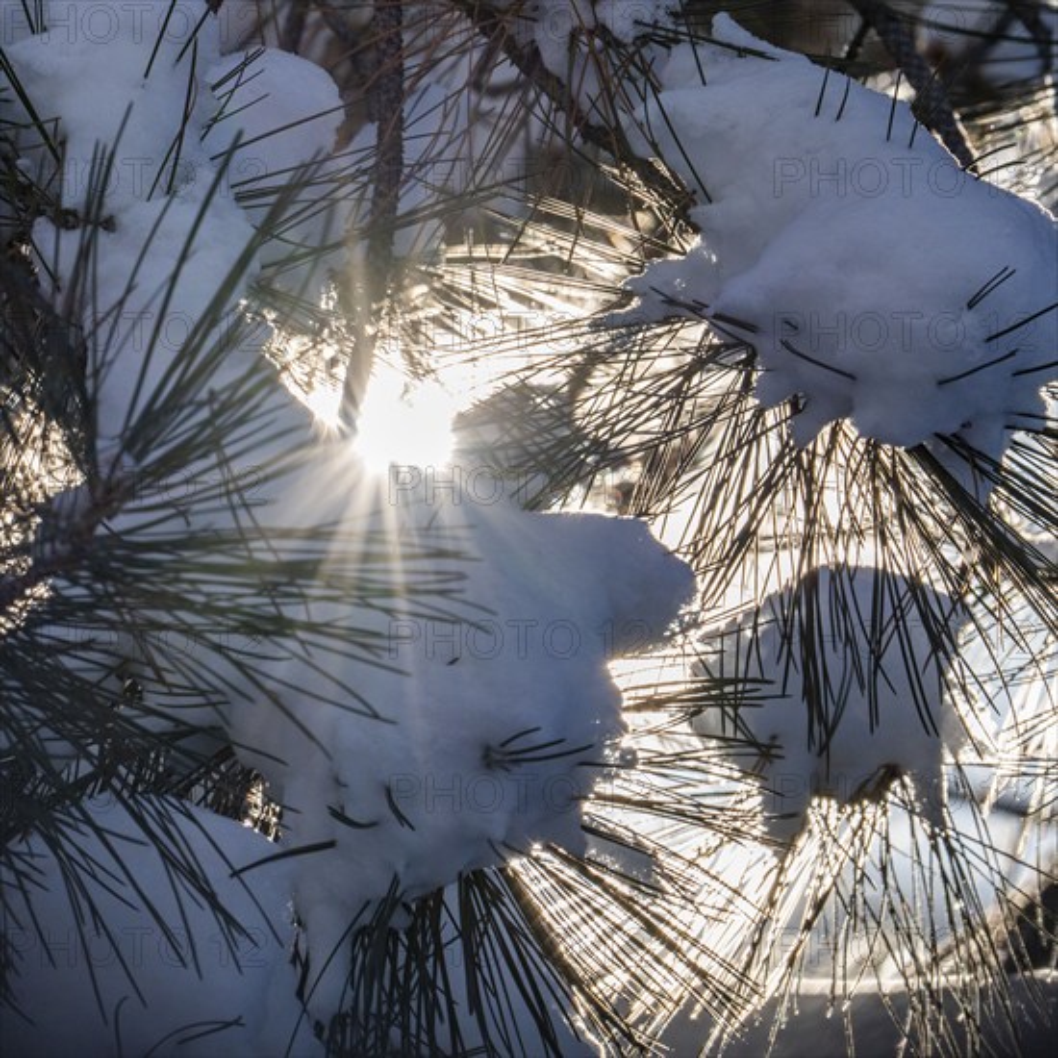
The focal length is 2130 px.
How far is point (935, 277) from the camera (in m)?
0.939
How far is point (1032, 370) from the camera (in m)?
0.959
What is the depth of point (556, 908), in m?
1.052
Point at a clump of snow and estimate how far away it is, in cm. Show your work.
Pixel: (456, 701)
Edge pixels: (310, 1001), (595, 516)
Apparent span = sqrt((595 - 310)**2 + (1001 - 516)**2) = 563 px
Actual span ~ 25.0 cm
Depth = focal length * actual span / apparent span = 2130 * 25.0 / 563 = 94.6 cm
